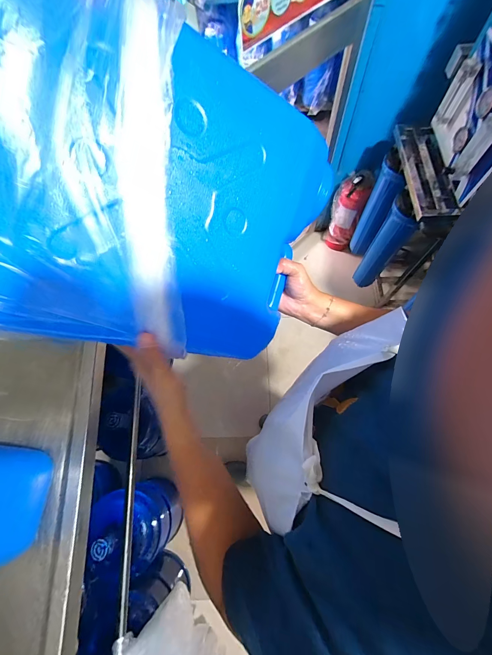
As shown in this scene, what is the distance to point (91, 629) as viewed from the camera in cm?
83.2

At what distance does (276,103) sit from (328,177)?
126 millimetres

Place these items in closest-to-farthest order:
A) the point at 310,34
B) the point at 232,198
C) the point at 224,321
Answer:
the point at 232,198 → the point at 224,321 → the point at 310,34

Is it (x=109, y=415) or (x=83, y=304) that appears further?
(x=109, y=415)

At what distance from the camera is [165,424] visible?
343 millimetres

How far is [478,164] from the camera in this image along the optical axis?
2.667 feet

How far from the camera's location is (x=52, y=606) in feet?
1.890

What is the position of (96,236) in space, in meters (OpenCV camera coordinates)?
(-0.130, -0.079, 0.254)

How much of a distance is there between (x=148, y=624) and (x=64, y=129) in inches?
46.13

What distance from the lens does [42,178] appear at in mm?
220

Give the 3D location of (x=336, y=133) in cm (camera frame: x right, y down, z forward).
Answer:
(41.6, -89.6, 134.5)

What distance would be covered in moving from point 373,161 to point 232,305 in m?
1.332

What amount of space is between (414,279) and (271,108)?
1.432 metres

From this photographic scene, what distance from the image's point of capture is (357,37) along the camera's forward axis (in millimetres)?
894

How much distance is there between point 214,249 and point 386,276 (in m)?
1.451

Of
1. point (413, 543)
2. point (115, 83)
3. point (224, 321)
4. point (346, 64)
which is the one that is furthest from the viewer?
point (346, 64)

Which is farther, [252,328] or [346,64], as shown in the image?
[346,64]

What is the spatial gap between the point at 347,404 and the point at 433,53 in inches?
51.38

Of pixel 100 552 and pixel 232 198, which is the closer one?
pixel 232 198

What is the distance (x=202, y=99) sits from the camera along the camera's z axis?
273mm

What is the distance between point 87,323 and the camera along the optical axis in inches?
10.90

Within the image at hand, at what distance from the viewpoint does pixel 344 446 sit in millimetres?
233

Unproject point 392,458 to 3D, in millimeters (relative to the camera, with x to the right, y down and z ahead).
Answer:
(102, 91, 202)
